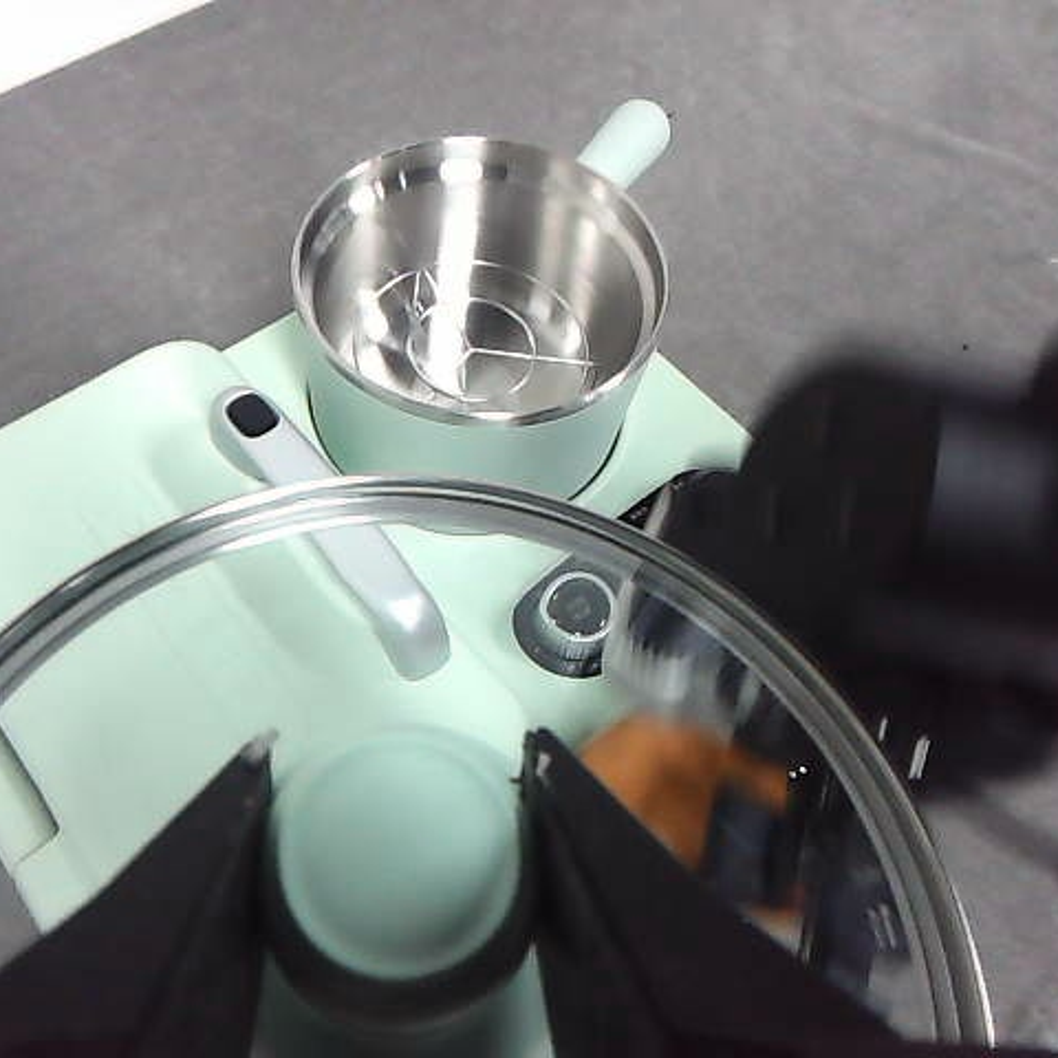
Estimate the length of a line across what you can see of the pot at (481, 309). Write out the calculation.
Actual size ≈ 15.0 cm
Edges: (294, 289), (657, 332)
Apparent size = √((657 − 294)² + (332 − 289)²) = 366 px
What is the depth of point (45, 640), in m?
0.16
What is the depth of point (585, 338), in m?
0.46
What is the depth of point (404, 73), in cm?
69.0
